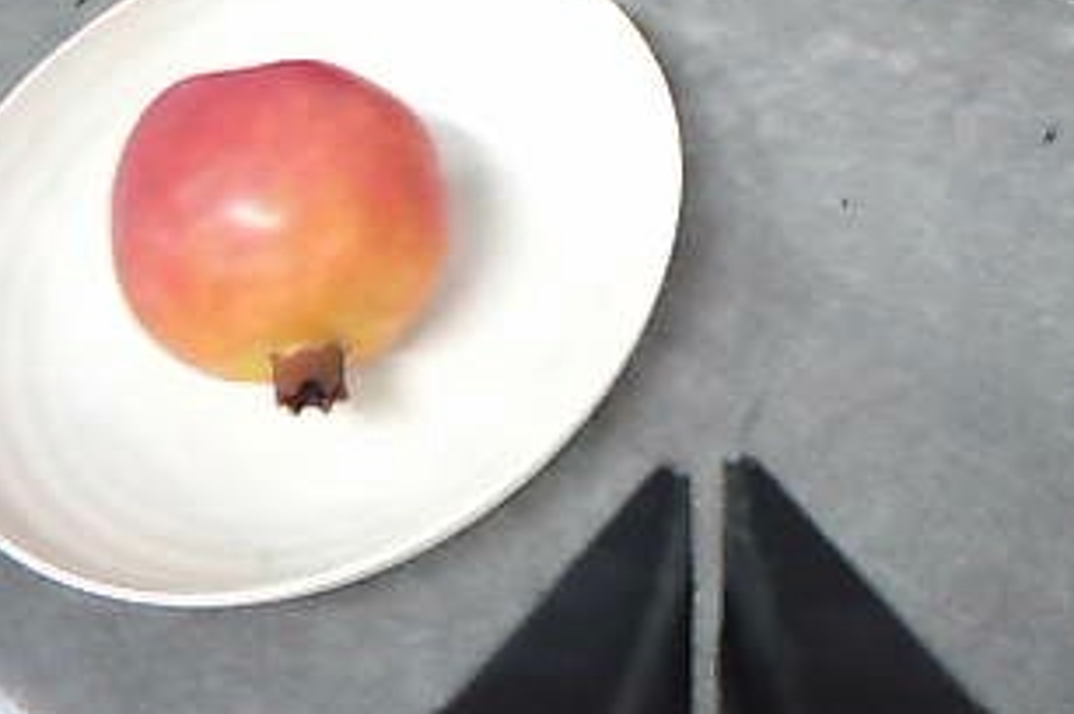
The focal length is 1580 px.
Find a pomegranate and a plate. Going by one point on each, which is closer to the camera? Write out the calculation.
Pomegranate: at (274, 218), depth ~ 34.2 cm
Plate: at (547, 92), depth ~ 43.2 cm
Depths: 34.2 < 43.2
Answer: pomegranate
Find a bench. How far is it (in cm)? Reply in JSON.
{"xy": [1023, 320], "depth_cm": 38.1}
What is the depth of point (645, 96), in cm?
41.1
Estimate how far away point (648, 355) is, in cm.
39.2
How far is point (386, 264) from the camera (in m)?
0.353
